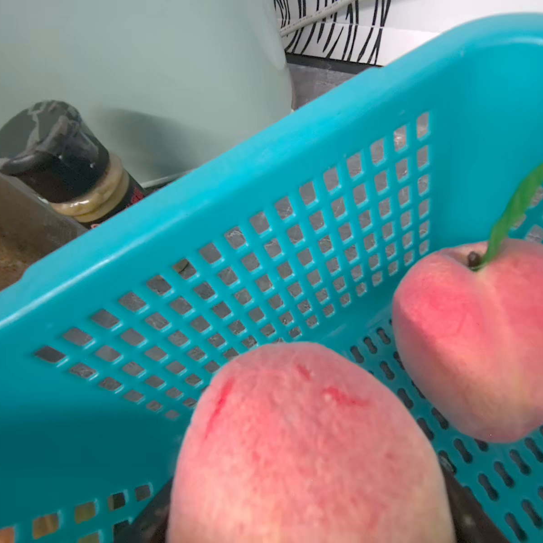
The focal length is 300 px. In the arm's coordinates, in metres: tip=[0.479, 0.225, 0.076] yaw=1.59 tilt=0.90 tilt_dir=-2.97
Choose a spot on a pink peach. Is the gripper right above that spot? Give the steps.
Pink peach: pixel (309, 446)
Spot straight below the gripper: (313, 443)
Error right in the picture ≈ 0.006 m
Error up in the picture ≈ 0.002 m
Picture right, in the arm's axes = (cos(yaw), sin(yaw)) = (cos(1.59), sin(1.59)) = (-0.019, 1.000)
Picture up, in the arm's axes = (-sin(yaw), cos(yaw)) = (-1.000, -0.019)
Move = error right × picture right + error up × picture up = 0.006 × (-0.019, 1.000) + 0.002 × (-1.000, -0.019) = (-0.002, 0.006) m
Target = tip + move = (0.479, 0.225) + (-0.002, 0.006) = (0.477, 0.231) m
Distance to move = √((-0.002)² + 0.006²) = 0.006 m
Lined up (within 0.02 m)? 0.006 < 0.02, so yes
